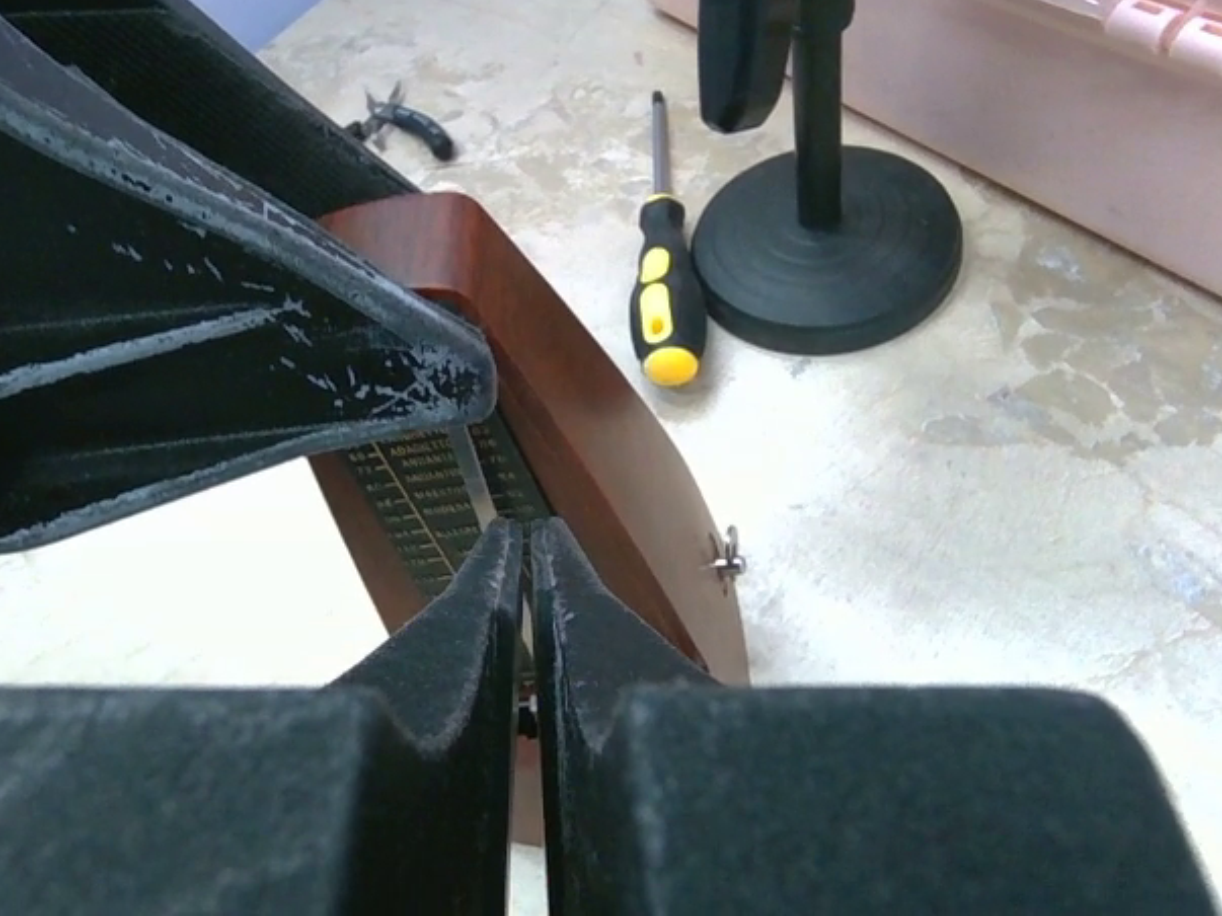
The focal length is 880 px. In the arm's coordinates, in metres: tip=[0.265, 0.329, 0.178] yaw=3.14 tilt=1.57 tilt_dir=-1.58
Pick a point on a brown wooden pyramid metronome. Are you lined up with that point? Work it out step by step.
Brown wooden pyramid metronome: pixel (580, 461)
Going straight down, the gripper lands at: (683, 808)
Error right in the picture ≈ 0.008 m, ignoring height (the point only appears left of the landing spot because of the viewpoint)
Error up in the picture ≈ 0.021 m
Picture right, in the arm's axes = (cos(yaw), sin(yaw)) = (cos(3.14), sin(3.14)) = (-1.000, 0.002)
Picture up, in the arm's axes = (-sin(yaw), cos(yaw)) = (-0.002, -1.000)
Move = error right × picture right + error up × picture up = 0.008 × (-1.000, 0.002) + 0.021 × (-0.002, -1.000) = (-0.008, -0.021) m
New position = tip + move = (0.265, 0.329) + (-0.008, -0.021) = (0.257, 0.308) m
Length of the move = √((-0.008)² + (-0.021)²) = 0.022 m
Lined up (within 0.02 m)? 0.022 ≥ 0.02, so no
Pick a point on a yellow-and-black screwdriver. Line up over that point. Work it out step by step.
Yellow-and-black screwdriver: pixel (671, 323)
Going straight down, the gripper lands at: (683, 808)
Error right in the picture ≈ 0.021 m
Error up in the picture ≈ 0.167 m
Picture right, in the arm's axes = (cos(yaw), sin(yaw)) = (cos(3.14), sin(3.14)) = (-1.000, 0.002)
Picture up, in the arm's axes = (-sin(yaw), cos(yaw)) = (-0.002, -1.000)
Move = error right × picture right + error up × picture up = 0.021 × (-1.000, 0.002) + 0.167 × (-0.002, -1.000) = (-0.021, -0.167) m
New position = tip + move = (0.265, 0.329) + (-0.021, -0.167) = (0.244, 0.162) m
Length of the move = √((-0.021)² + (-0.167)²) = 0.168 m
Lined up to begin with (within 0.02 m)? 0.168 ≥ 0.02, so no
